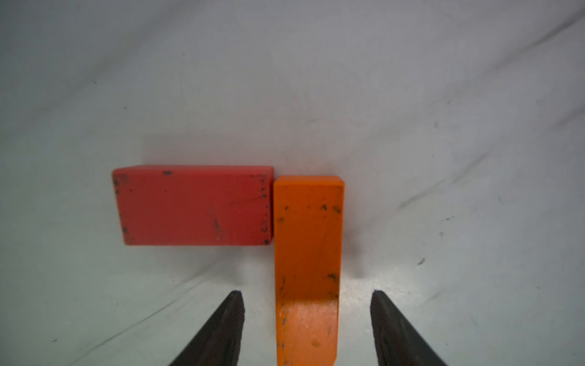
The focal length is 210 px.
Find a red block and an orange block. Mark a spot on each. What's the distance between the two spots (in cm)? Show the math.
Red block: pixel (193, 206), depth ≈ 7.9 cm
Orange block: pixel (308, 241), depth ≈ 8.1 cm
Gap in the image plane ≈ 4.7 cm
Depth gap = 8.1 - 7.9 = 0.2 cm
Total distance = √(gap in the image plane² + depth gap²) = √(4.7² + 0.2²) = 4.7 cm
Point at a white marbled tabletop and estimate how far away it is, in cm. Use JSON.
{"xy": [443, 95], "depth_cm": 8.4}
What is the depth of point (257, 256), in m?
0.099
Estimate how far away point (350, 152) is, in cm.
8.9
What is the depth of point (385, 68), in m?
0.082
